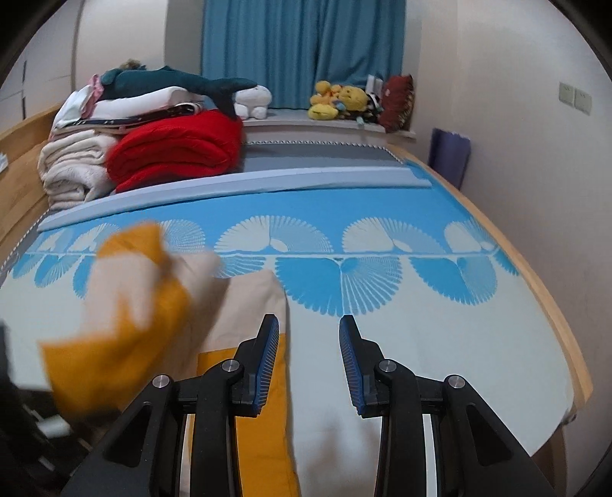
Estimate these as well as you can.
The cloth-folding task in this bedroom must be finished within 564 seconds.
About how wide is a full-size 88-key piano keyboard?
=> A full-size piano keyboard is about 1.2 metres wide.
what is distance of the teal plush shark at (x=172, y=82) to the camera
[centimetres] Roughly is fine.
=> 68 cm
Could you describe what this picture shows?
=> A gripper is over a bed with a blue and white patterned sheet, where a cream and mustard-yellow cloth is being handled, with folded bedding and a curtained window behind.
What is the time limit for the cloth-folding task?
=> The time limit is 564 seconds.
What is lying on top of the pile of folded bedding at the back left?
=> A dark teal plush toy.
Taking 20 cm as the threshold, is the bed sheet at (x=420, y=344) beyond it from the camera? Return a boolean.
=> true
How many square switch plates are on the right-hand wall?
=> Two.
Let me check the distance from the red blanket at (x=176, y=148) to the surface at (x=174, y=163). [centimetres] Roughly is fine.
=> 7 cm
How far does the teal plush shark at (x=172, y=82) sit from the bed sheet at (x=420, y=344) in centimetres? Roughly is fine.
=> 123 cm
